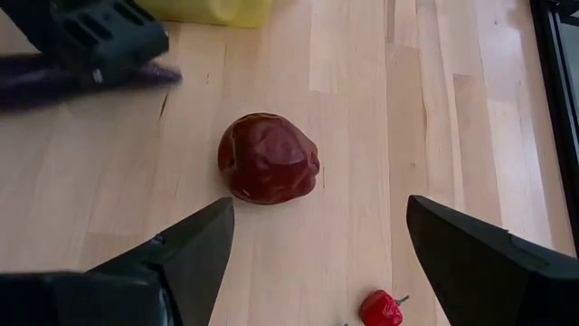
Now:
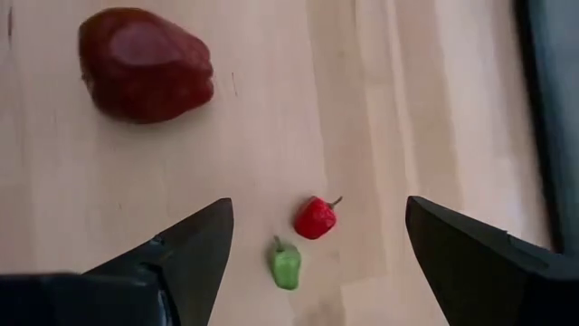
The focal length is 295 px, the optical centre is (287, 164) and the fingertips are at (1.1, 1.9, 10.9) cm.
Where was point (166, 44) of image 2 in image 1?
[296, 148]
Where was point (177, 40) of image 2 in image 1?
[303, 145]
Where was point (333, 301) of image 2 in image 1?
out of view
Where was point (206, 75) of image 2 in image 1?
[314, 174]
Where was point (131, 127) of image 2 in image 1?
[244, 205]
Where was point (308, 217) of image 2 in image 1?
[377, 310]
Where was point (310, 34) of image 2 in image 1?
[388, 145]
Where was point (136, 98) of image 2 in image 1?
[264, 185]
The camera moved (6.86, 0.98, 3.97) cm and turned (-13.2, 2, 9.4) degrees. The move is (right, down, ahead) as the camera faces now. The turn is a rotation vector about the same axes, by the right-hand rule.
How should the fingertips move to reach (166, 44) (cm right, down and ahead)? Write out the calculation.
In image 1: (296, 148)
Lens distortion: small
Without the rotation = (296, 148) rotated by (13.2, -2, -9.4) degrees = (277, 78)
Shift in x = 277 - 166 = 111 px
Pixels from centre = 277 - 287 = -10 px
Depth = (focal length × move right - pixels from centre × move ahead) / shift = (295 × 6.86 - (-10) × 3.97) / 111 = (2023.7 - (-39.7)) / 111 = 2063.4 / 111 = 18.6 cm
Right of the camera = (x - centre x) × depth / focal length = (166 - 287) × 18.6 / 295 = -7.6 cm
Down from the camera = (y - centre y) × depth / focal length = (44 - 164) × 18.6 / 295 = -7.6 cm
Offset = (right, down, depth) - fingertips = (-7.6, -7.6, 18.6) - (1.1, 1.9, 10.9) = (-8.7, -9.5, 7.7) cm
Would closing now pinch that exact spot? no
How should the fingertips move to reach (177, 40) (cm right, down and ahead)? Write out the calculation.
In image 1: (303, 145)
Lens distortion: small
Without the rotation = (303, 145) rotated by (13.2, -2, -9.4) degrees = (284, 73)
Shift in x = 284 - 177 = 107 px
Pixels from centre = 284 - 287 = -3 px
Depth = (focal length × move right - pixels from centre × move ahead) / shift = (295 × 6.86 - (-3) × 3.97) / 107 = (2023.7 - (-11.91)) / 107 = 2035.61 / 107 = 19.0 cm
Right of the camera = (x - centre x) × depth / focal length = (177 - 287) × 19.0 / 295 = -7.1 cm
Down from the camera = (y - centre y) × depth / focal length = (40 - 164) × 19.0 / 295 = -8.0 cm
Offset = (right, down, depth) - fingertips = (-7.1, -8.0, 19.0) - (1.1, 1.9, 10.9) = (-8.2, -9.9, 8.1) cm
Would closing now pinch that exact spot? no
